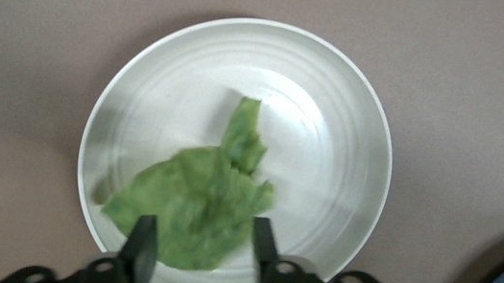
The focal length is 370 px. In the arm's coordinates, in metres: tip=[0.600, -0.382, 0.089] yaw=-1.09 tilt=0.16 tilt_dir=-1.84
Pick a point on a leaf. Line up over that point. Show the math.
Leaf: at (191, 204)
Spot straight below the gripper: (198, 190)
Error right in the image ≈ -0.004 m
Error up in the image ≈ -0.008 m
Image right, in the arm's axes = (cos(yaw), sin(yaw)) = (cos(-1.09), sin(-1.09)) = (0.462, -0.887)
Image up, in the arm's axes = (-sin(yaw), cos(yaw)) = (0.887, 0.462)
Move = error right × image right + error up × image up = -0.004 × (0.462, -0.887) + (-0.008) × (0.887, 0.462) = (-0.009, 0.000) m
Target = tip + move = (0.600, -0.382) + (-0.009, 0.000) = (0.591, -0.382) m
Distance to move = √((-0.009)² + 0.000²) = 0.009 m
Lined up before moving (within 0.02 m)? 0.009 < 0.02, so yes
